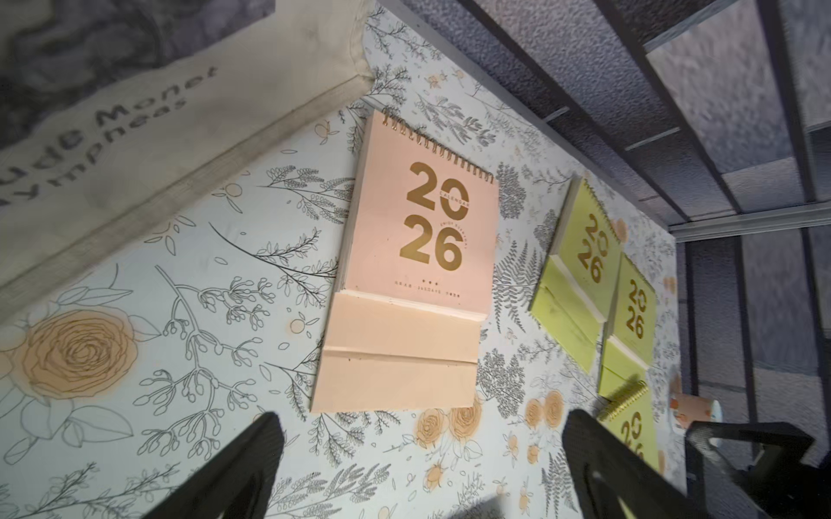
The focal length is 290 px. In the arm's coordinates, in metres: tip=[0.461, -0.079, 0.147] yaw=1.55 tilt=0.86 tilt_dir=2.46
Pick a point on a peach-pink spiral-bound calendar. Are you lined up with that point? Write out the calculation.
Peach-pink spiral-bound calendar: at (411, 301)
Spot straight below the gripper: (310, 364)
Error right in the image ≈ 0.073 m
Error up in the image ≈ 0.041 m
Image right, in the arm's axes = (cos(yaw), sin(yaw)) = (cos(1.55), sin(1.55)) = (0.021, 1.000)
Image up, in the arm's axes = (-sin(yaw), cos(yaw)) = (-1.000, 0.021)
Move = error right × image right + error up × image up = 0.073 × (0.021, 1.000) + 0.041 × (-1.000, 0.021) = (-0.039, 0.074) m
New position = tip + move = (0.461, -0.079) + (-0.039, 0.074) = (0.422, -0.005) m
Length of the move = √((-0.039)² + 0.074²) = 0.084 m
Lined up (within 0.02 m)? 0.084 ≥ 0.02, so no
